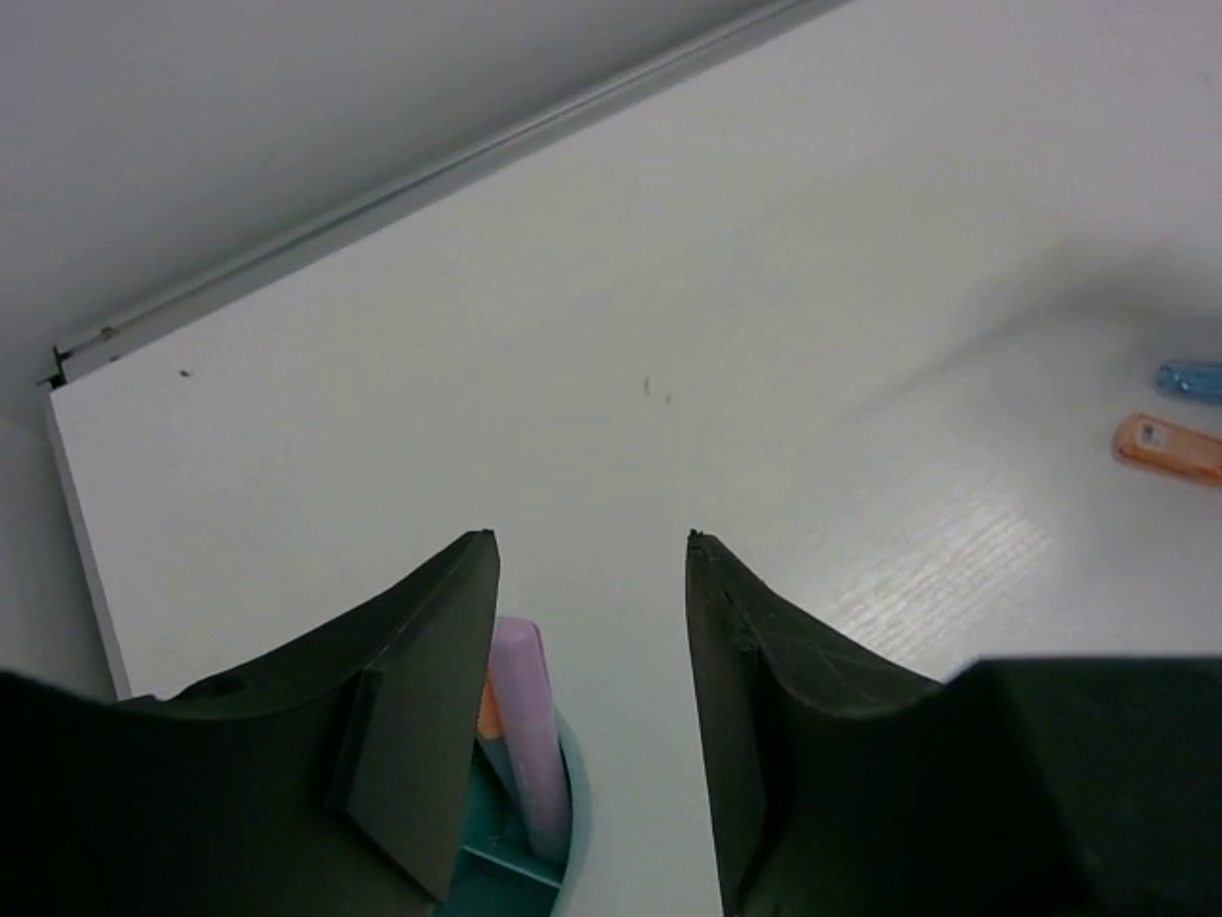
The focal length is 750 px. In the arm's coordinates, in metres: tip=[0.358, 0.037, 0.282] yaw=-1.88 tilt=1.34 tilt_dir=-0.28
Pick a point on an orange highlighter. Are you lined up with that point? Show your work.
Orange highlighter: at (1156, 444)
Spot straight below the gripper: (675, 728)
Offset right in the image ≈ 0.277 m
Offset up in the image ≈ 0.143 m
Image right, in the arm's axes = (cos(yaw), sin(yaw)) = (cos(-1.88), sin(-1.88)) = (-0.304, -0.953)
Image up, in the arm's axes = (-sin(yaw), cos(yaw)) = (0.953, -0.304)
Move = offset right × image right + offset up × image up = 0.277 × (-0.304, -0.953) + 0.143 × (0.953, -0.304) = (0.052, -0.307) m
Goal = tip + move = (0.358, 0.037) + (0.052, -0.307) = (0.410, -0.270) m
Distance to move = √(0.052² + (-0.307)²) = 0.311 m
Lined up (within 0.02 m)? 0.311 ≥ 0.02, so no
